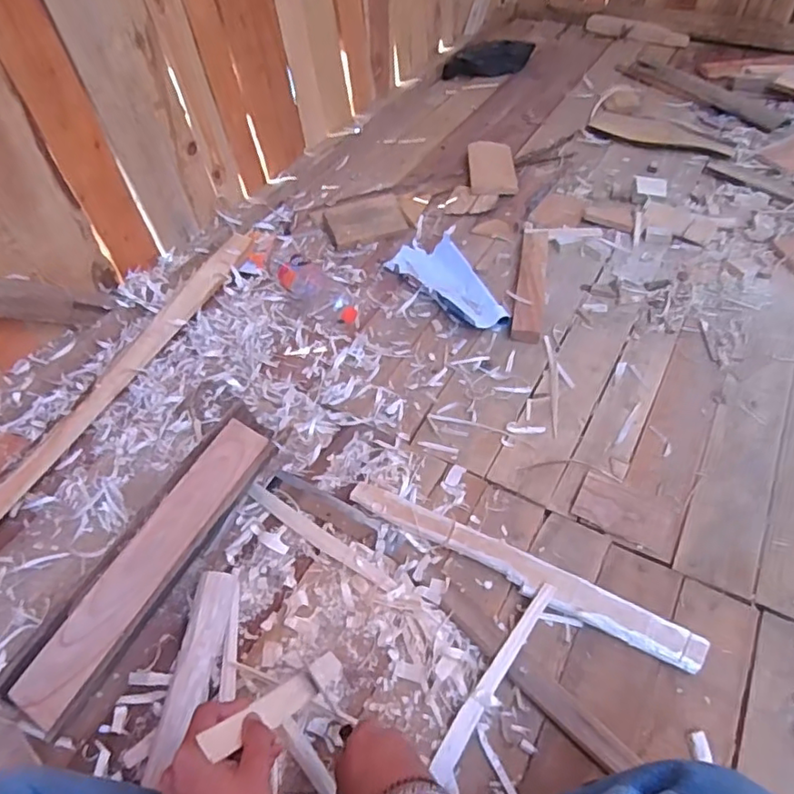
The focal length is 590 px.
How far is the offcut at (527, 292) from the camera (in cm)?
106.0
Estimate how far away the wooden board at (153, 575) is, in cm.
70.4
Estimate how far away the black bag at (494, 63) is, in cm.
168.4
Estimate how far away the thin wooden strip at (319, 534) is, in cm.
75.3
